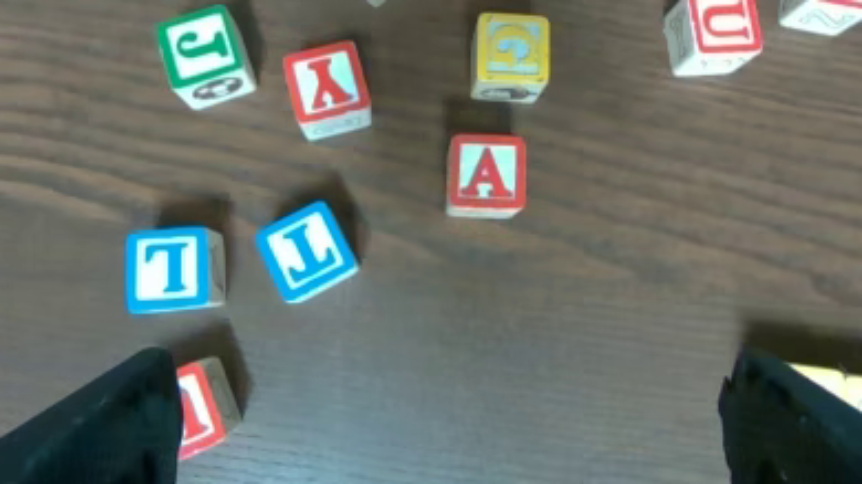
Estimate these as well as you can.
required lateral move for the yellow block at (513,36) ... Right.
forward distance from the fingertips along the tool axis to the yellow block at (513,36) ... 9 inches.
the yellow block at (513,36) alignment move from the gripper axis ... 1 inch to the right, then 1 inch down.
